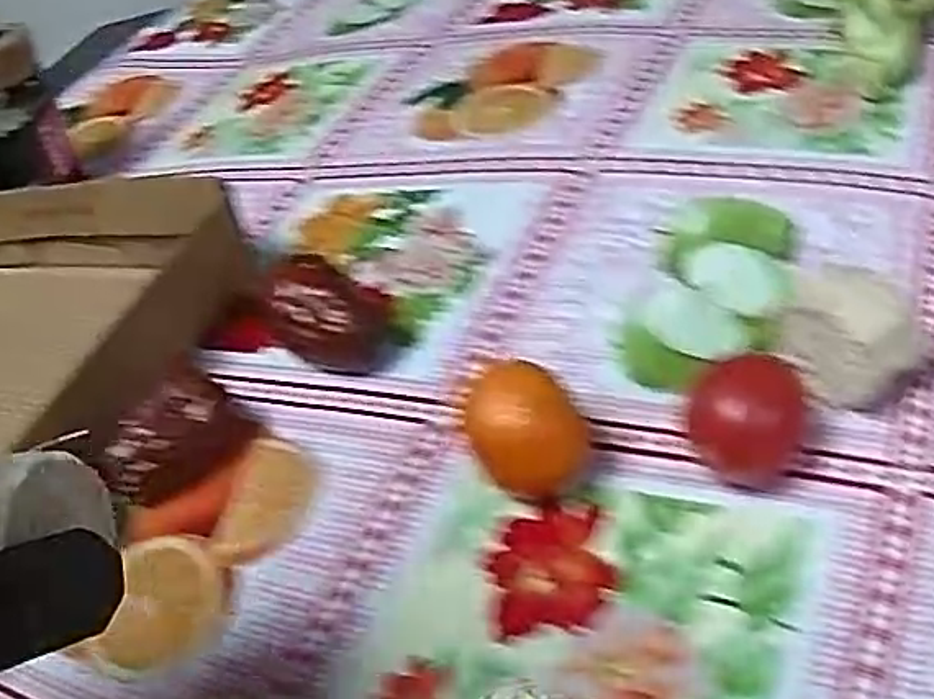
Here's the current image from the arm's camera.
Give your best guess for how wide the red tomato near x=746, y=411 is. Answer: About 2.8 cm.
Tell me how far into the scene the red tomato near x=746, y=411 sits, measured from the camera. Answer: Estimated at 21.8 cm.
